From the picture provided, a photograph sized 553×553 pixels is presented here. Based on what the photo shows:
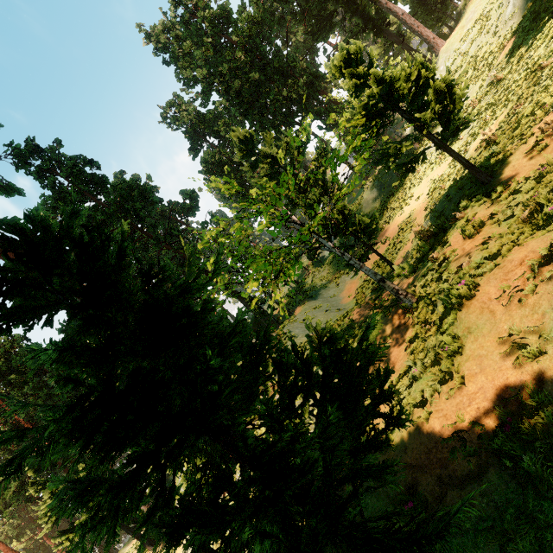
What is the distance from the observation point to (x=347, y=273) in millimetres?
23719

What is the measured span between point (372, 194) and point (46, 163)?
32769 millimetres

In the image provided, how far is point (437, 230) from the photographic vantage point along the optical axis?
1041 cm

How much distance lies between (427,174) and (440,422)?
22479 millimetres

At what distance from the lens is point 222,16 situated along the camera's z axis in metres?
37.0

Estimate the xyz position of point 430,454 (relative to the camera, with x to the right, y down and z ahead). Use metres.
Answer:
(2.61, 3.02, 4.69)

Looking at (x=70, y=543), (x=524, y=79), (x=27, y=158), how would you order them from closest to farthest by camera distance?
(x=524, y=79) → (x=70, y=543) → (x=27, y=158)

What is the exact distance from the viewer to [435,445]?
15.4ft

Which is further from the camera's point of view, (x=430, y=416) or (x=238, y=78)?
(x=238, y=78)

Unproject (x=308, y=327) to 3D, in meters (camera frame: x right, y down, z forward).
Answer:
(0.39, 0.64, 3.46)

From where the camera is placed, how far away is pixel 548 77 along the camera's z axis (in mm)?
10641

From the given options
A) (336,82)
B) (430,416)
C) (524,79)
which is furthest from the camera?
(336,82)

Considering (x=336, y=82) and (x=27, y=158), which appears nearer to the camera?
(x=27, y=158)

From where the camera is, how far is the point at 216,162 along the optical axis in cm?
4525

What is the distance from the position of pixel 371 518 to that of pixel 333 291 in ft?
72.9

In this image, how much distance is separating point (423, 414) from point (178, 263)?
22.9 m

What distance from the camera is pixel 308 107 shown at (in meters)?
35.2

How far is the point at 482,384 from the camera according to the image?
4656mm

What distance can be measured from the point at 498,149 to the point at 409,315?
21.2 ft

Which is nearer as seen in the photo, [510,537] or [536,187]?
[510,537]

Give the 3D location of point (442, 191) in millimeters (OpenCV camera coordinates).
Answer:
(9992, -5113, 16609)

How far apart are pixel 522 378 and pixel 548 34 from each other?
17330 millimetres

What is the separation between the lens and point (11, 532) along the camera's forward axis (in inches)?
1946
